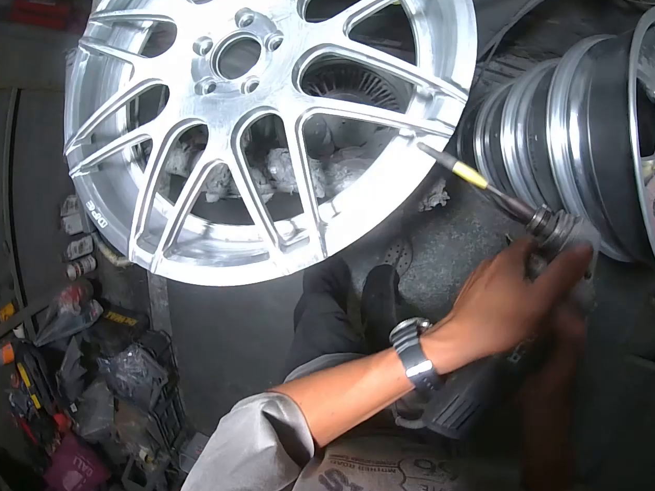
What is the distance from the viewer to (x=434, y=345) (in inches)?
9.35

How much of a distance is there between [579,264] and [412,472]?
0.232m

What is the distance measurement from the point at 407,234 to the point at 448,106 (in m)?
0.861

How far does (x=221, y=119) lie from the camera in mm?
352

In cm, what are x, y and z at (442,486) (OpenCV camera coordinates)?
(9.3, 21.4, 20.9)

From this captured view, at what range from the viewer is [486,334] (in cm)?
22.2

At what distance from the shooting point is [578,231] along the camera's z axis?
208mm

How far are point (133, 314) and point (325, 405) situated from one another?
1.493m

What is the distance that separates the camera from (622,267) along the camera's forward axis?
947 mm

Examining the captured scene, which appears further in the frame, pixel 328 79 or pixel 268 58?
pixel 328 79

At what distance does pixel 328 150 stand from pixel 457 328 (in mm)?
741

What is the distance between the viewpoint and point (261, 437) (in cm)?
21.9

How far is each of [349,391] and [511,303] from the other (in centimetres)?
15.3

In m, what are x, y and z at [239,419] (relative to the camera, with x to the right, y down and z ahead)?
(-0.088, 0.160, 0.259)

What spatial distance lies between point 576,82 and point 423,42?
292 millimetres

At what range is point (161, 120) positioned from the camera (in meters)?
0.351

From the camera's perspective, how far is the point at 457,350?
0.229 m

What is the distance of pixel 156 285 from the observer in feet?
4.401

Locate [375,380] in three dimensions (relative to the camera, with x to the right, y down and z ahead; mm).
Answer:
(37, 112, 245)
